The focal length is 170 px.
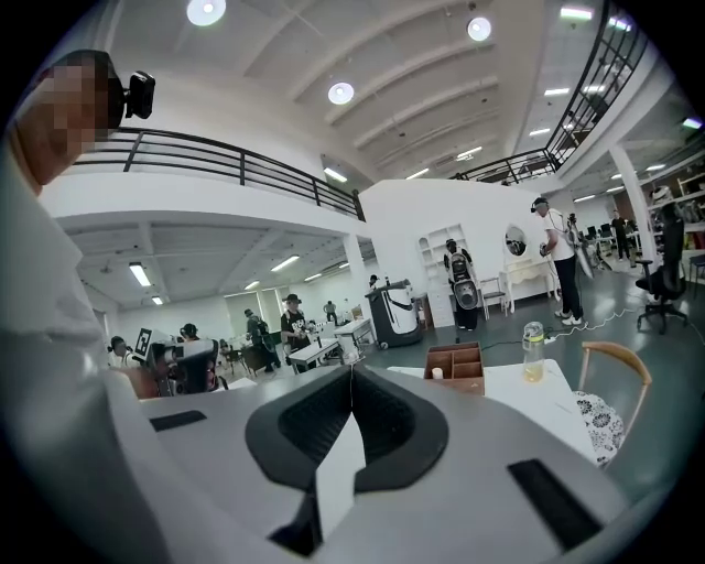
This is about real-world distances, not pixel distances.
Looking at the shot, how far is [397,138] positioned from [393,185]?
11.379ft

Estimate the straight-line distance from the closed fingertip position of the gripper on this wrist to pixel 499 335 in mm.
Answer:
2776

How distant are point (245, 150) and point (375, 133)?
4.778 metres

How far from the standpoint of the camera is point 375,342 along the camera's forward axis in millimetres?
3337

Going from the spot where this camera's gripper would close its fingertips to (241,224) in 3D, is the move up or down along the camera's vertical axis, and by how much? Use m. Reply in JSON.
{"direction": "up", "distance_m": 0.867}

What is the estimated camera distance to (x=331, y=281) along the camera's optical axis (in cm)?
728.8

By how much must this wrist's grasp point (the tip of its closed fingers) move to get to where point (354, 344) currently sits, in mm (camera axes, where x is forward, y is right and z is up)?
(2722, 9, -1006)

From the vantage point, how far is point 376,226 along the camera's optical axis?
13.372 ft

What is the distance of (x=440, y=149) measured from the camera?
18.585ft

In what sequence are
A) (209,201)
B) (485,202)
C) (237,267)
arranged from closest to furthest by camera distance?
(209,201)
(485,202)
(237,267)

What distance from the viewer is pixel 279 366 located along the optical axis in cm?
388.9

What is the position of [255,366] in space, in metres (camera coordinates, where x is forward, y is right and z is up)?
(3.604, -2.512, -2.084)

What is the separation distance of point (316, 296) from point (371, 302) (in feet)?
16.665

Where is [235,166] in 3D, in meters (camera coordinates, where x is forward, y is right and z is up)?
(1.816, -1.733, 1.713)

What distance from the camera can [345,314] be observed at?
703.4cm

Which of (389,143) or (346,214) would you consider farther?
(389,143)

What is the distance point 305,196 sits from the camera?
2.820 m

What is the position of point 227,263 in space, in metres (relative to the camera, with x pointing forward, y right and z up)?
(3.382, -3.009, 0.486)

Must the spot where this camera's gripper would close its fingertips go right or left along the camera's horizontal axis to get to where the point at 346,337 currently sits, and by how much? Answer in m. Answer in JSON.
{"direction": "left", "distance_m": 0.135}

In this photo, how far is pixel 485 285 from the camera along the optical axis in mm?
2800

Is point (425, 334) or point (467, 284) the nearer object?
point (467, 284)

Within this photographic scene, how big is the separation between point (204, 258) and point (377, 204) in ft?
13.578

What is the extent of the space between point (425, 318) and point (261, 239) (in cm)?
347.0

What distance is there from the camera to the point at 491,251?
2.706 m

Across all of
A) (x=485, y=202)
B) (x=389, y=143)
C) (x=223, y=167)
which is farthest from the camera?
(x=389, y=143)

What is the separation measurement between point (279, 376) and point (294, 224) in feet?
10.647
